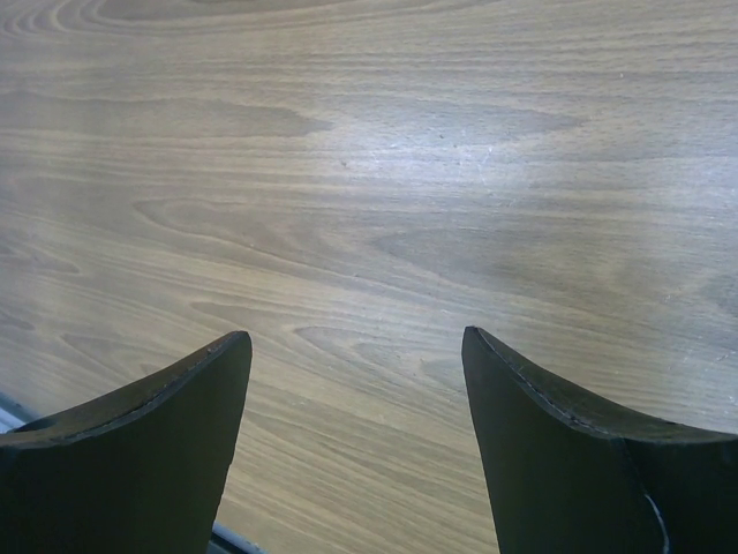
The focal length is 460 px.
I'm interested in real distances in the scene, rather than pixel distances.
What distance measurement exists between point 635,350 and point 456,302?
87 millimetres

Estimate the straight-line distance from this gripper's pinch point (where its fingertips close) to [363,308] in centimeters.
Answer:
12.4

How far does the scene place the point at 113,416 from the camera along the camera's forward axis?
78 mm

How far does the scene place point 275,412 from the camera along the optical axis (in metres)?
0.323

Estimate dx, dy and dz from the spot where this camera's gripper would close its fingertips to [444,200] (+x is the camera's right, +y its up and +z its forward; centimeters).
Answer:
(4.4, 6.1, 9.0)

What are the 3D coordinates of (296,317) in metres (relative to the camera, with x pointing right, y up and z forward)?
(-0.049, -0.025, 0.300)

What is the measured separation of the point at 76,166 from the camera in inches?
15.66

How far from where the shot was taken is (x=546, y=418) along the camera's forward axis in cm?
7.9

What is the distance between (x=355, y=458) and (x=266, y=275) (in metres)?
0.134

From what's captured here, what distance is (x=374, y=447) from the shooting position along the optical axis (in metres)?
0.285

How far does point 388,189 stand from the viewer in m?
0.254

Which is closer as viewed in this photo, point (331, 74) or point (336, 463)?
point (331, 74)

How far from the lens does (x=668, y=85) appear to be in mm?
184

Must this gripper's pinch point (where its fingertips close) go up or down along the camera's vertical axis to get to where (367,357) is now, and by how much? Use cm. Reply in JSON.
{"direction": "down", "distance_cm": 2.7}

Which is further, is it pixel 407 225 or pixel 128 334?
pixel 128 334

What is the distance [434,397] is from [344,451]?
0.080 m

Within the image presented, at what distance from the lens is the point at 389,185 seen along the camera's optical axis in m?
0.253

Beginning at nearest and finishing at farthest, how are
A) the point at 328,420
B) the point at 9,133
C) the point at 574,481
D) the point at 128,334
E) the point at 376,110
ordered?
the point at 574,481, the point at 376,110, the point at 328,420, the point at 128,334, the point at 9,133

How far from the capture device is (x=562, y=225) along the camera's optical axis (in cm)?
21.2

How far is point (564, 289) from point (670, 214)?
0.176ft

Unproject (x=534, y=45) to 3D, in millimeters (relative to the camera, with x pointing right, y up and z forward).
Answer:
(75, 107, 206)

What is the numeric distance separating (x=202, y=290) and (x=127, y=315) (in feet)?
0.340

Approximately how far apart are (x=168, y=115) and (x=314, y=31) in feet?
0.449

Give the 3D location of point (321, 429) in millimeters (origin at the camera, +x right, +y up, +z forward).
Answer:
(-33, -100, 304)

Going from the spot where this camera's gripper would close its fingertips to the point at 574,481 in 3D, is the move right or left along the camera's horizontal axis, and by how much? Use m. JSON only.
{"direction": "right", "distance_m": 0.036}

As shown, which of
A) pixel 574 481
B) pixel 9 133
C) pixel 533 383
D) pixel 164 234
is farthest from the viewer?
pixel 9 133
